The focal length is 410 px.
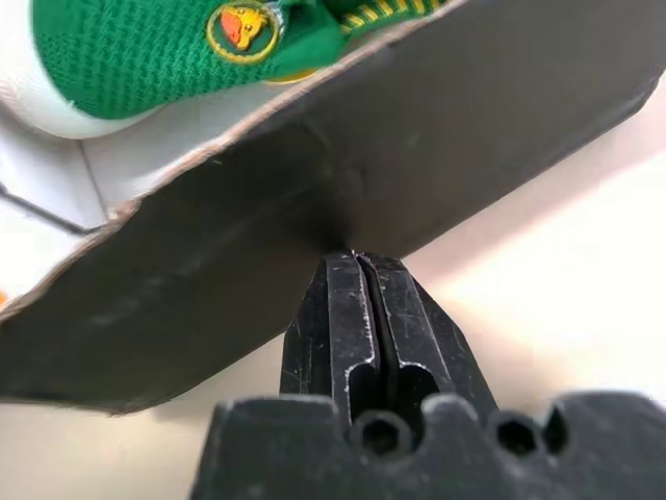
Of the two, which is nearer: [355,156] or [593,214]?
[355,156]

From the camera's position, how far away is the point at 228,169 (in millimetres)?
66

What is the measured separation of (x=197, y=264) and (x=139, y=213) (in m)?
0.019

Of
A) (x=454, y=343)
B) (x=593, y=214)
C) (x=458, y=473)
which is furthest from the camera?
(x=593, y=214)

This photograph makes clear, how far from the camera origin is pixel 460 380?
0.061m

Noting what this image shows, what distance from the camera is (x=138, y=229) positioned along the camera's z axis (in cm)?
6.9

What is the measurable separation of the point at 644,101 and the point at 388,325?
110 millimetres

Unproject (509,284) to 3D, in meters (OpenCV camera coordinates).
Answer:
(0.053, 0.010, 0.119)

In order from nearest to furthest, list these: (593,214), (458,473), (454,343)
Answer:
1. (458,473)
2. (454,343)
3. (593,214)

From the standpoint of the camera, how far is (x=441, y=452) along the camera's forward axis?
0.048m

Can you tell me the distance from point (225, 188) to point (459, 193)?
0.207ft

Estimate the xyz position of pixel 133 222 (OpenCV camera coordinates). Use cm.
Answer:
(-3.2, -0.4, 6.7)

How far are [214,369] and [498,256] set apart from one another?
0.093 meters

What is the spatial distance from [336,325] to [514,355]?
71mm

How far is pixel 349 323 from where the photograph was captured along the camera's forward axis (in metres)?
0.065

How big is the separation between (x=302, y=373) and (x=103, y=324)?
0.048 metres

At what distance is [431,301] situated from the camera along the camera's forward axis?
7.4cm

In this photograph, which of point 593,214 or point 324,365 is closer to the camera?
point 324,365

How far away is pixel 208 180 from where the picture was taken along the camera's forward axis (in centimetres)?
6.7

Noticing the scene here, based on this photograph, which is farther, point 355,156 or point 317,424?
point 355,156

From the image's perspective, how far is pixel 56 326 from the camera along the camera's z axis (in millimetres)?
79

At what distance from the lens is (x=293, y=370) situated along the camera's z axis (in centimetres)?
6.6

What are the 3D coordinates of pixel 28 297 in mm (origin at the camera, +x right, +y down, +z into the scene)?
(-53, 9, 72)
